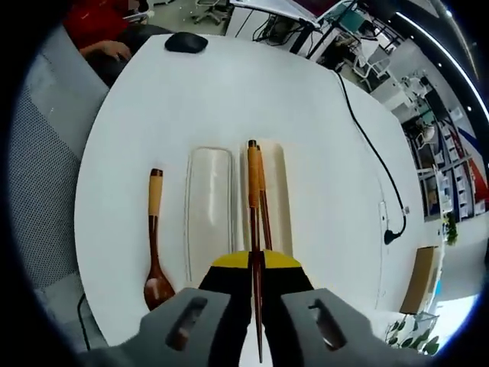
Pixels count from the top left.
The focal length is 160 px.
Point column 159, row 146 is 0.000 m above the tabletop.
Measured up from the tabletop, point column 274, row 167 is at 0.015 m.
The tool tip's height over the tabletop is 0.063 m.
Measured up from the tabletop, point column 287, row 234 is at 0.020 m.
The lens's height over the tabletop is 0.191 m.
